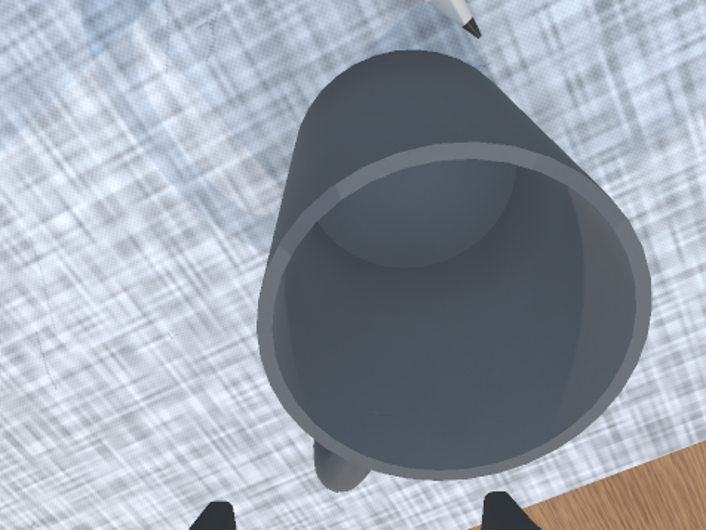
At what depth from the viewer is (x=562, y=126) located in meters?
0.21

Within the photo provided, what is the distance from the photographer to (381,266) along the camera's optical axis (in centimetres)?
22.7

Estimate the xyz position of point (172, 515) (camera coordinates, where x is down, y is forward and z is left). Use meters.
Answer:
(0.108, 0.286, 0.078)

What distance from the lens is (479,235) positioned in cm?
22.3

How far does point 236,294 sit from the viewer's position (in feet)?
0.78

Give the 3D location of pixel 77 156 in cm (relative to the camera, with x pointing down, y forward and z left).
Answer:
(-3.5, 21.3, 8.9)

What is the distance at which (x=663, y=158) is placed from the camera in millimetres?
216

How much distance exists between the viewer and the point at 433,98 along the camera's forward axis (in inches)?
5.49

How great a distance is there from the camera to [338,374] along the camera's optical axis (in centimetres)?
16.0

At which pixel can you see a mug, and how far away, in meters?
(442,279), 0.217 meters

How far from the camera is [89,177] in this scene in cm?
21.6

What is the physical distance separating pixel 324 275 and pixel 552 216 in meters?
0.07

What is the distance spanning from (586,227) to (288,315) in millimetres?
70

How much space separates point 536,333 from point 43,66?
165 millimetres
